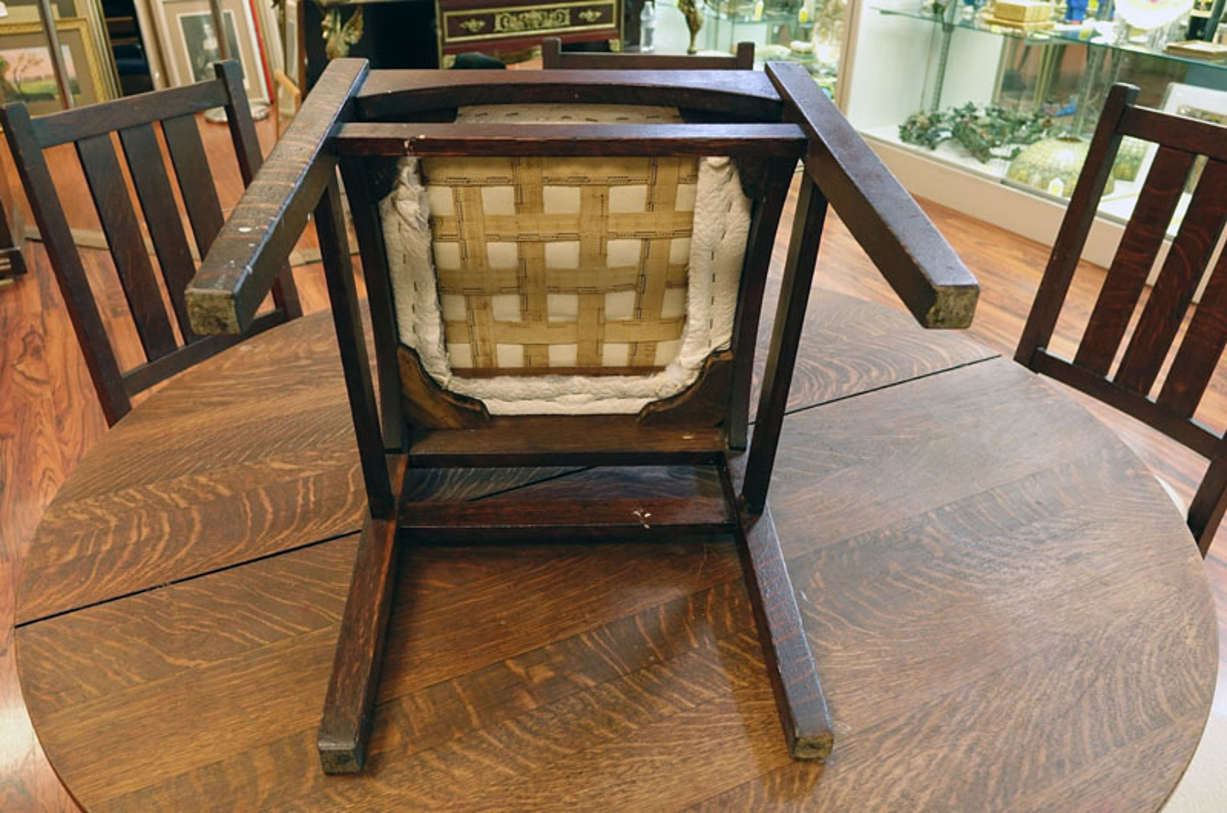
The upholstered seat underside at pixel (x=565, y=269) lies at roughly 1.28 m from the camera.
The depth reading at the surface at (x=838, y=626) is 1.25 m.
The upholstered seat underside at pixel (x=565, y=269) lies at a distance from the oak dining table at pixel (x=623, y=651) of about 0.40 m.
